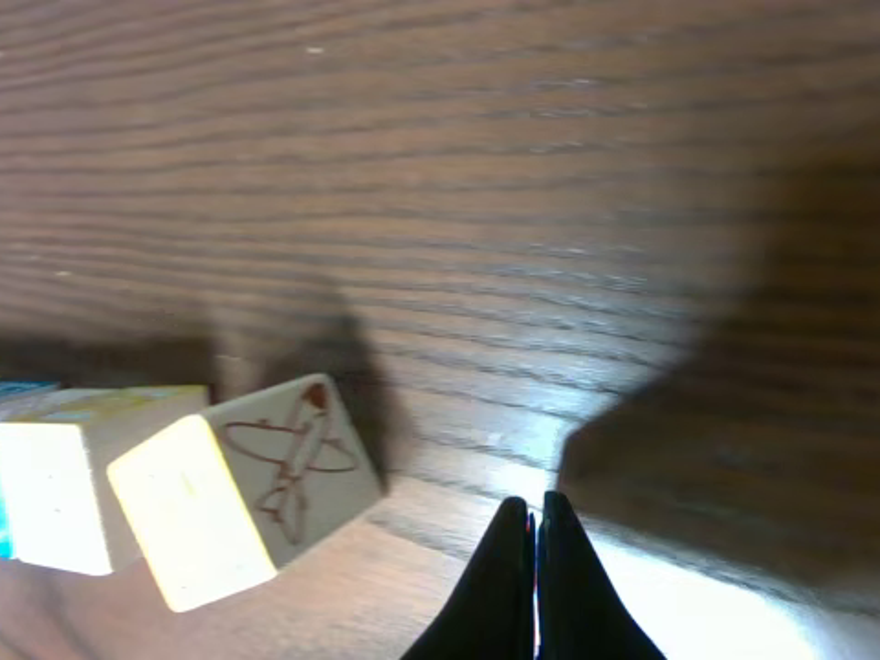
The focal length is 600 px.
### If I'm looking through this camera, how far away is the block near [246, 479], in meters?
0.096

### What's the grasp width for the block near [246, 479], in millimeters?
28

